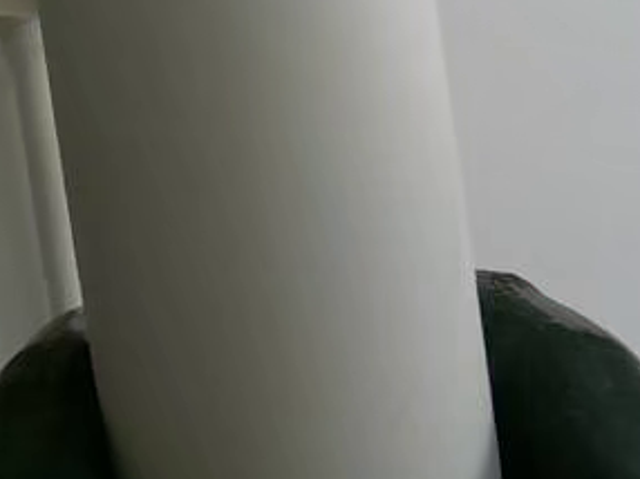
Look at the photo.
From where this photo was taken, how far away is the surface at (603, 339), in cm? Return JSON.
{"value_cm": 7}
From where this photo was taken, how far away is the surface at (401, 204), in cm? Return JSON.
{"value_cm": 7}
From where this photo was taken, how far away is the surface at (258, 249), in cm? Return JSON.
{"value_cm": 6}
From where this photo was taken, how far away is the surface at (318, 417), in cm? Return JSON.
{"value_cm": 7}
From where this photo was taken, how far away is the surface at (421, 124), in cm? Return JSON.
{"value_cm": 7}
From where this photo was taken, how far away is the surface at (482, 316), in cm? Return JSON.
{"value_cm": 8}
